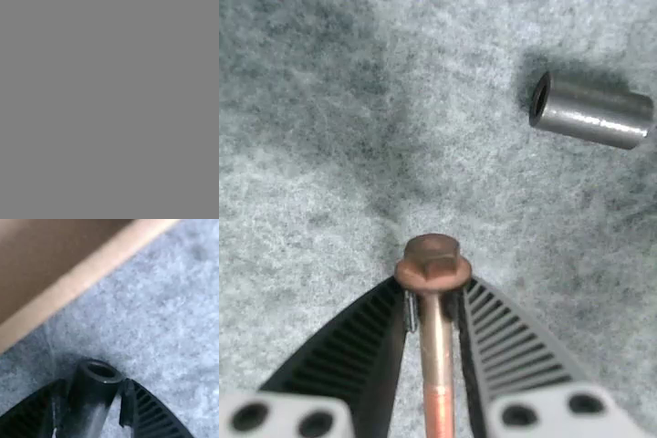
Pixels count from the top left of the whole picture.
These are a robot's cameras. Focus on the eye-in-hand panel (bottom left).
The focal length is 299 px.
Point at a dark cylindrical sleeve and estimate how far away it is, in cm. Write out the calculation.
Location: (89, 406)
Endpoints: (67, 399), (107, 414)
Apparent size = √((107 − 67)² + (414 − 399)²) = 43 px
Real size ≈ 1.6 cm
Depth = focal length × real size / apparent size = 299 × 1.6 / 43 = 11.1 cm
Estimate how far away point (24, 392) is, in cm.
13.1
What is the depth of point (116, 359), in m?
0.12
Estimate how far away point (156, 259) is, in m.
0.11
